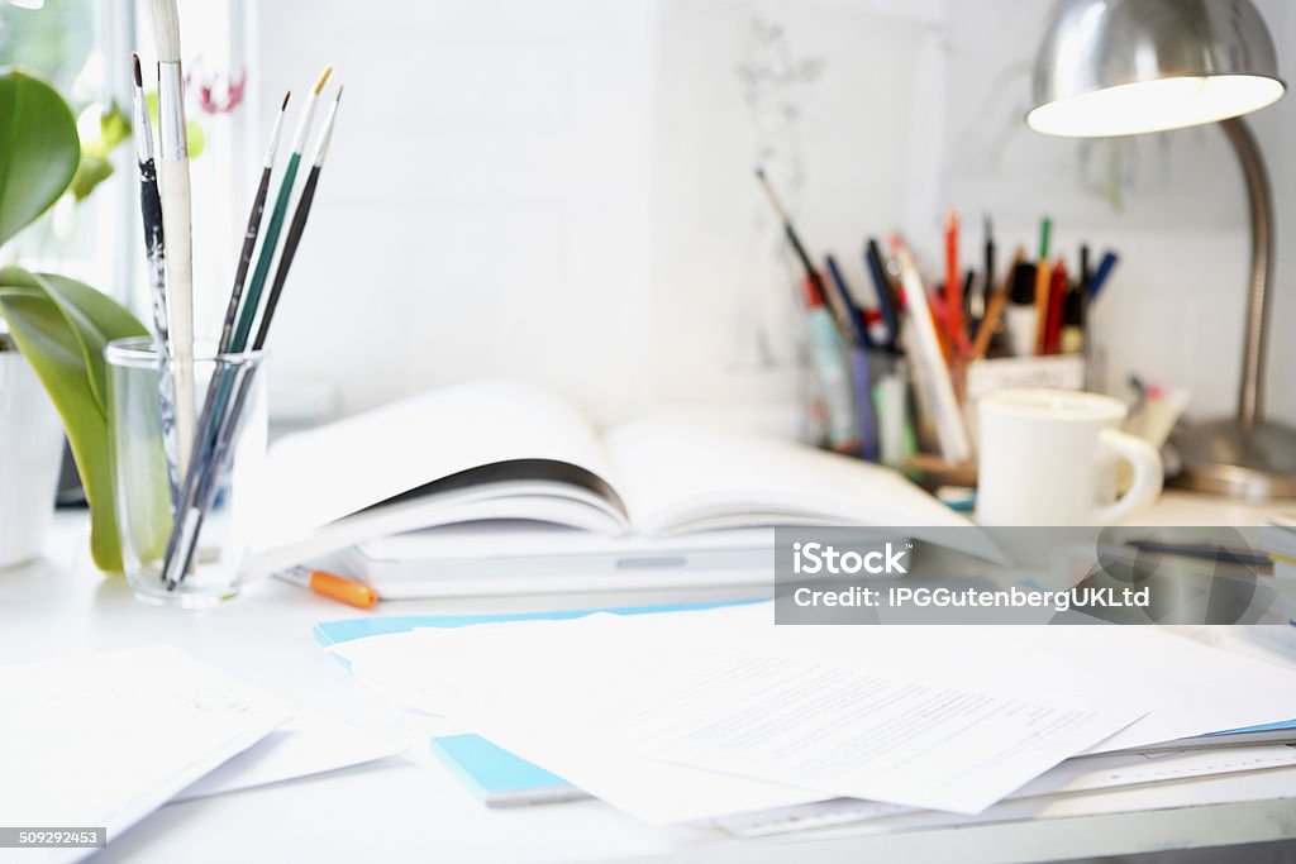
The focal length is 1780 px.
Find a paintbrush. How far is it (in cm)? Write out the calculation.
Location: (257, 344)
Opposite edges: (171, 586), (338, 89)
Apparent size = √((338 − 171)² + (586 − 89)²) = 524 px
Actual size ≈ 24.0 cm
Distance = focal length × actual size / apparent size = 1780 × 24.0 / 524 = 81.5 cm
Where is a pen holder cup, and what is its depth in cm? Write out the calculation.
Location: (195, 488)
Opposite edges: (190, 607), (195, 354)
Apparent size = √((195 − 190)² + (607 − 354)²) = 253 px
Actual size ≈ 11.8 cm
Distance = focal length × actual size / apparent size = 1780 × 11.8 / 253 = 83.0 cm
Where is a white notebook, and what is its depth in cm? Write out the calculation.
Location: (561, 475)
Opposite edges: (271, 469), (991, 547)
Apparent size = √((991 − 271)² + (547 − 469)²) = 724 px
Actual size ≈ 35.6 cm
Distance = focal length × actual size / apparent size = 1780 × 35.6 / 724 = 87.5 cm
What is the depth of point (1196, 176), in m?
1.19
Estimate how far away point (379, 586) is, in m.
0.83
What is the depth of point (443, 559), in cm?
83.8
